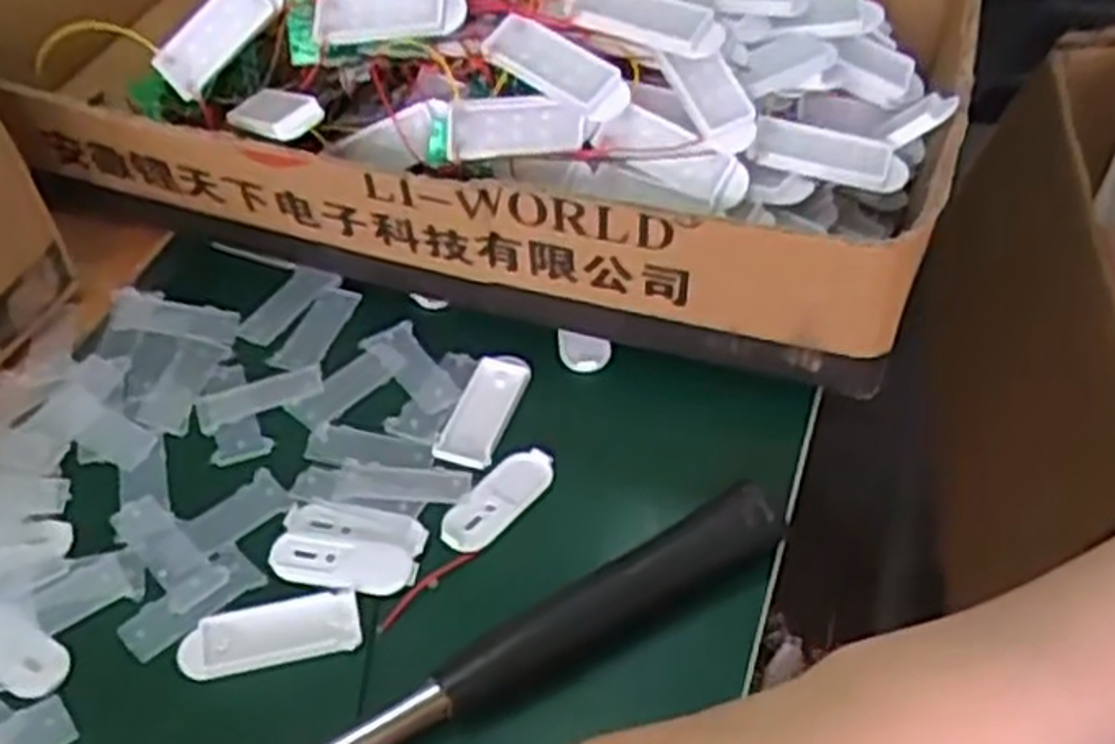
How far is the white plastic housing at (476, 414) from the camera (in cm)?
40.7
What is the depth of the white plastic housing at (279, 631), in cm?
35.3
